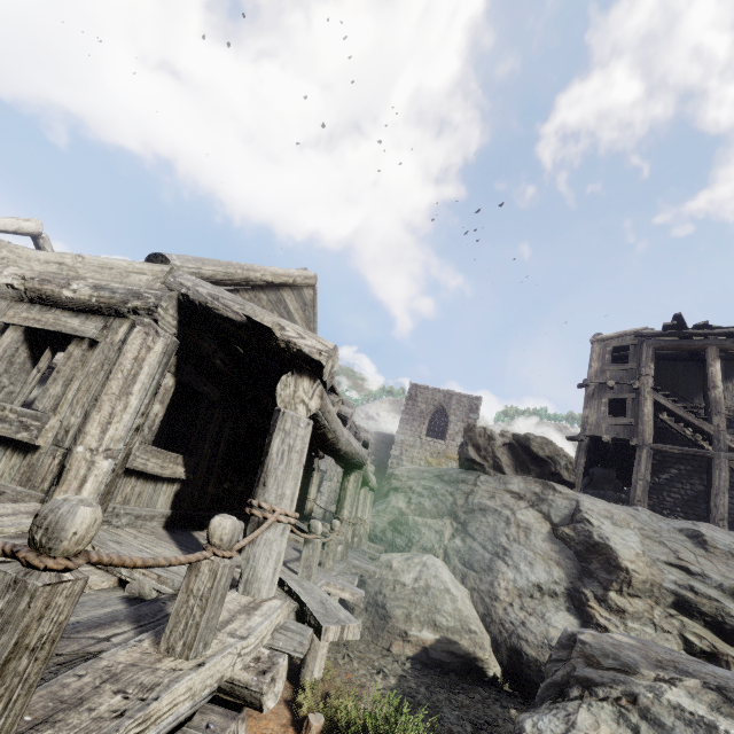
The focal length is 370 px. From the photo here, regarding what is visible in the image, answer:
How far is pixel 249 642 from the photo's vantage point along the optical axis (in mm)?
2402

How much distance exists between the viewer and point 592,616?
891 centimetres

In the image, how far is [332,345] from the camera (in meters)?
4.15

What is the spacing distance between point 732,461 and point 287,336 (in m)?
19.9

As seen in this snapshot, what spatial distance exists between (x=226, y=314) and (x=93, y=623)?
9.95 feet

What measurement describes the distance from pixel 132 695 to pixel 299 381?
2.86m

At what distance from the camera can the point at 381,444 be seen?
102 feet

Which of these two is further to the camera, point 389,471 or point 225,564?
point 389,471

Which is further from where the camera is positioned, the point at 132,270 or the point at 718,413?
the point at 718,413

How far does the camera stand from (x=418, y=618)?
370 inches

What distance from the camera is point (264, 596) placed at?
315cm

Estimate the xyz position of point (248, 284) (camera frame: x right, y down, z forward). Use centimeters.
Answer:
(-219, -152, 678)

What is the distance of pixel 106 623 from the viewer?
2.34m

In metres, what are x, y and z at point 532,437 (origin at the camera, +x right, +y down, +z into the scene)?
(6.37, 2.71, 14.10)

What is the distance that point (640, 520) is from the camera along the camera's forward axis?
443 inches

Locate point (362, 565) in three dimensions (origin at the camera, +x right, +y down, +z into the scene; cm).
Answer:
(-8, 398, 734)

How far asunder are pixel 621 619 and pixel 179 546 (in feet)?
32.8

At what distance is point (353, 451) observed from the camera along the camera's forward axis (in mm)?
6688

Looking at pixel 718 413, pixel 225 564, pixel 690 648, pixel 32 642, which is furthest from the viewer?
pixel 718 413

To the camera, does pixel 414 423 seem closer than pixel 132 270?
No

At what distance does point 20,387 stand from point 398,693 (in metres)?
8.45

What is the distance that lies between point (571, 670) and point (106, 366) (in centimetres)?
702

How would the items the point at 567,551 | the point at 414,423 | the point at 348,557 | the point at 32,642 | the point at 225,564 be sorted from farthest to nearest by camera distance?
1. the point at 414,423
2. the point at 567,551
3. the point at 348,557
4. the point at 225,564
5. the point at 32,642
